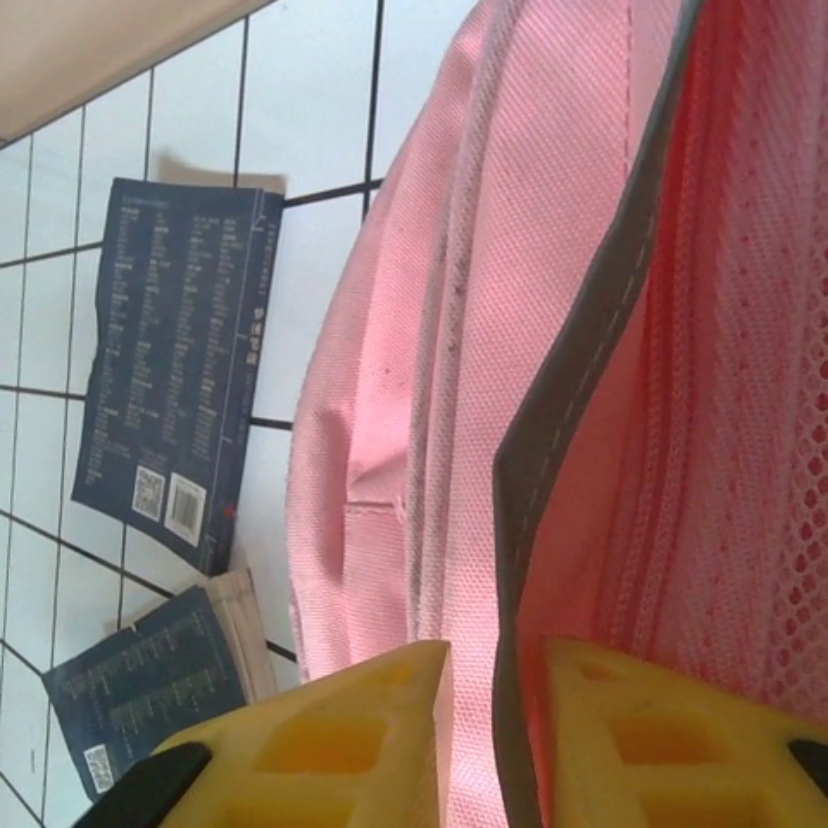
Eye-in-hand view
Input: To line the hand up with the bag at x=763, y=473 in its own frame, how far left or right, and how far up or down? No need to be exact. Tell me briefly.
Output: You'd move 37 millimetres right and 24 millimetres up.
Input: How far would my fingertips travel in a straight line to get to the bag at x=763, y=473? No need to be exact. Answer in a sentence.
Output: The straight-line distance between the gripper tips and the bag at x=763, y=473 is 46 millimetres.
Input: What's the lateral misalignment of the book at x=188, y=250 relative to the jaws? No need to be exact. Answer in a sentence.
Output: Measured left/right from the fingertips, the book at x=188, y=250 sits 150 millimetres left.
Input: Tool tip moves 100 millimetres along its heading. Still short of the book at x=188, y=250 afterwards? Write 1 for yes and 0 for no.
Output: 1
